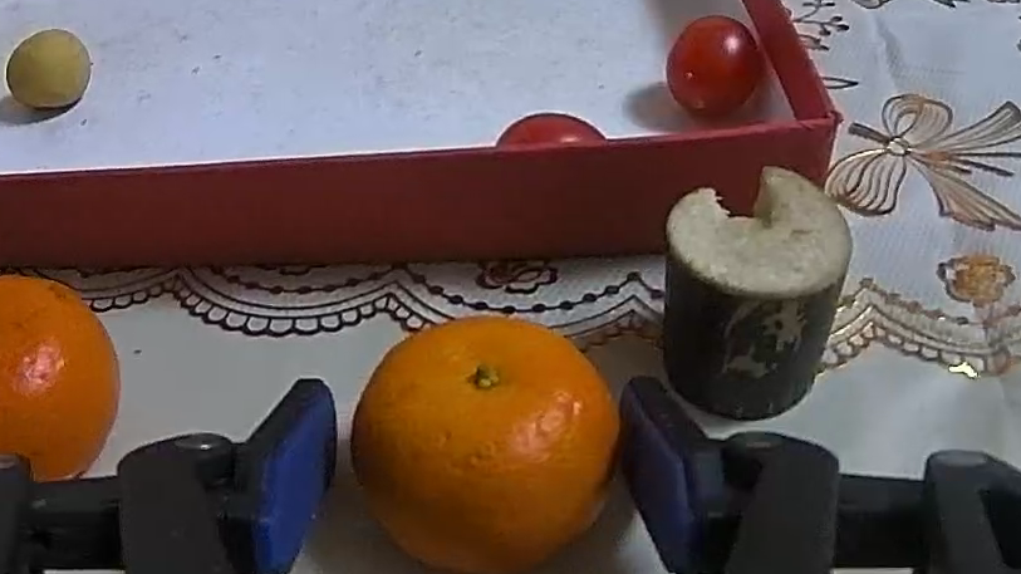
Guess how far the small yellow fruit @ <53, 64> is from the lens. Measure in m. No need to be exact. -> About 0.27 meters.
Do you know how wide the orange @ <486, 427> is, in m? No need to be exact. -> About 0.04 meters.
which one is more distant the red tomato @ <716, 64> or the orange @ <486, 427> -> The red tomato.
